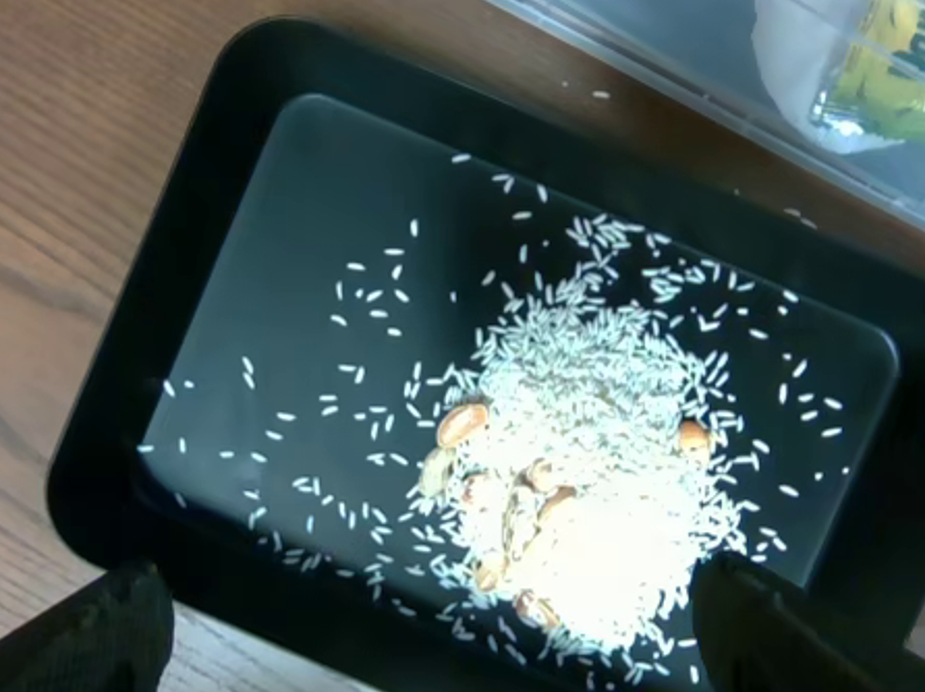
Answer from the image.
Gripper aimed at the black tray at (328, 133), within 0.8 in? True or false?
false
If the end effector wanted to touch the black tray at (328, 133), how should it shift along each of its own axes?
1.4 in to the left, 1.4 in up and 7.4 in forward
